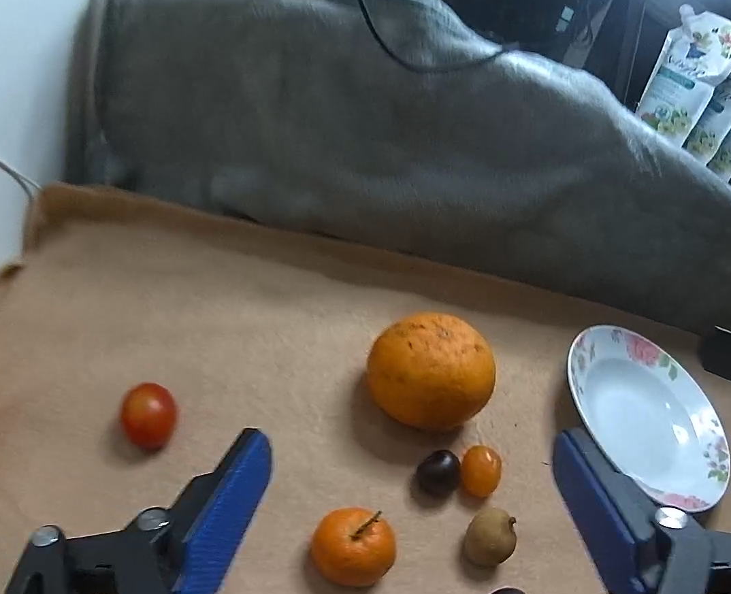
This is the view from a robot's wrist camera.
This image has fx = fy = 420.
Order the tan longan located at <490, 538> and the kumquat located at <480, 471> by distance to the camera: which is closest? The tan longan
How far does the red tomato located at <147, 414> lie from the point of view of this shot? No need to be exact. 18 cm
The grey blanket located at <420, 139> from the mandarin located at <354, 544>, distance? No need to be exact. 25 cm
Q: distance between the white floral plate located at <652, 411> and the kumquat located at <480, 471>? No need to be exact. 20 cm
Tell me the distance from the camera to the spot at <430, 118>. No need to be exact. 27 cm
